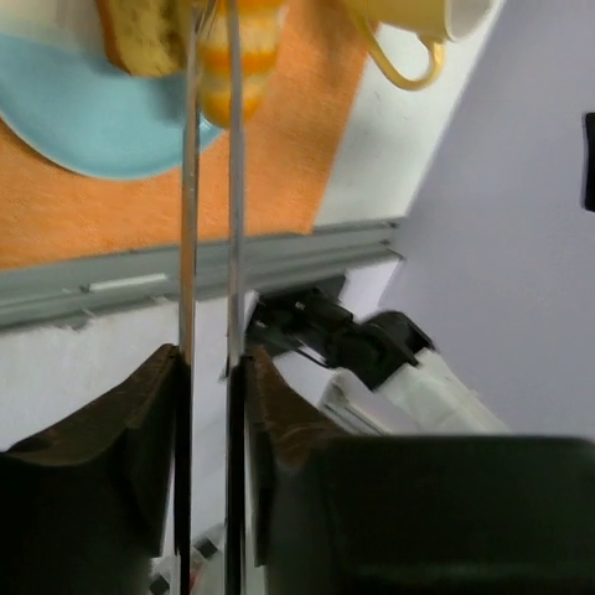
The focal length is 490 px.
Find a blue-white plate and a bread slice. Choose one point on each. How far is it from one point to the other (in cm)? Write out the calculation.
Blue-white plate: pixel (97, 120), depth: about 26.5 cm
Bread slice: pixel (141, 27), depth: about 22.8 cm
Offset in the image plane: about 4.3 cm
Depth offset = 26.5 - 22.8 = 3.7 cm
Straight-line distance = sqrt(offset in the image plane^2 + depth offset^2) = sqrt(4.3^2 + 3.7^2) = 5.7 cm
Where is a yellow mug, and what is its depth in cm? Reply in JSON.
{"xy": [439, 21], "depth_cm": 29.6}
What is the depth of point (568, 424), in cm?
69.8
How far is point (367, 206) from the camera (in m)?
0.615
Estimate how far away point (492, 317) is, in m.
0.735
